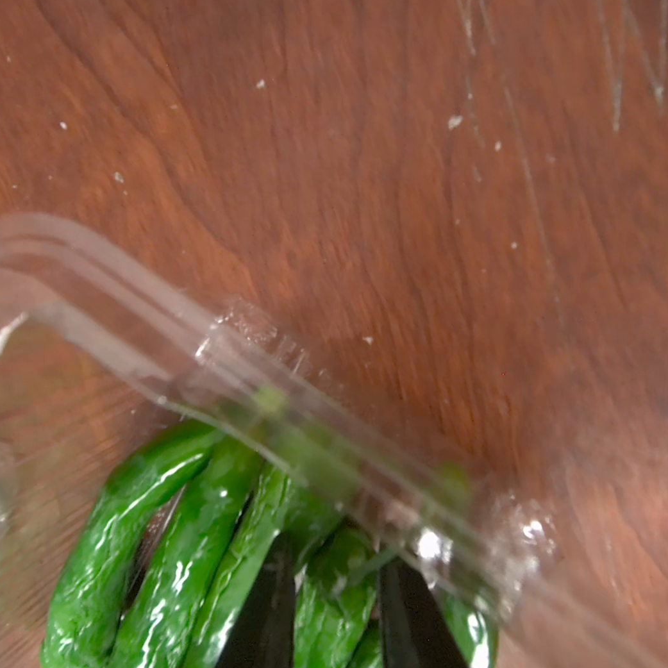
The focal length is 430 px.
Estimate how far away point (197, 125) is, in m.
0.099
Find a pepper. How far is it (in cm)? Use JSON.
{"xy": [154, 629], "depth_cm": 10.2}
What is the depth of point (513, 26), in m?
0.081
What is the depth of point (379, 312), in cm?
9.7
